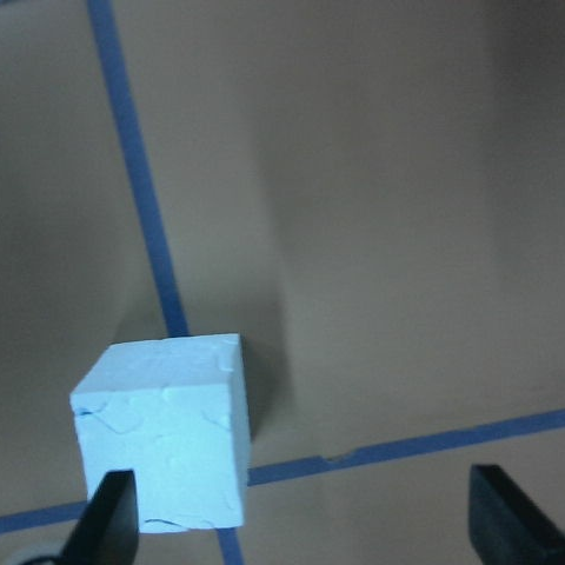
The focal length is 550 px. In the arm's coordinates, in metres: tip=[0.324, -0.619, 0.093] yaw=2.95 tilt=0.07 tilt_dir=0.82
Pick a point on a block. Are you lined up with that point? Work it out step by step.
Block: pixel (158, 406)
Going straight down, the gripper lands at: (291, 368)
Offset right in the picture ≈ -0.050 m
Offset up in the picture ≈ 0.007 m, ignoring height (the point only appears below the landing spot because of the viewpoint)
Picture right, in the arm's axes = (cos(yaw), sin(yaw)) = (cos(2.95), sin(2.95)) = (-0.982, 0.190)
Picture up, in the arm's axes = (-sin(yaw), cos(yaw)) = (-0.190, -0.982)
Move = offset right · picture right + offset up · picture up = -0.050 · (-0.982, 0.190) + 0.007 · (-0.190, -0.982) = (0.048, -0.016) m
Target = tip + move = (0.324, -0.619) + (0.048, -0.016) = (0.372, -0.635) m
Length of the move = √(0.048² + (-0.016)²) = 0.051 m
Lined up (within 0.02 m)? 0.051 ≥ 0.02, so no
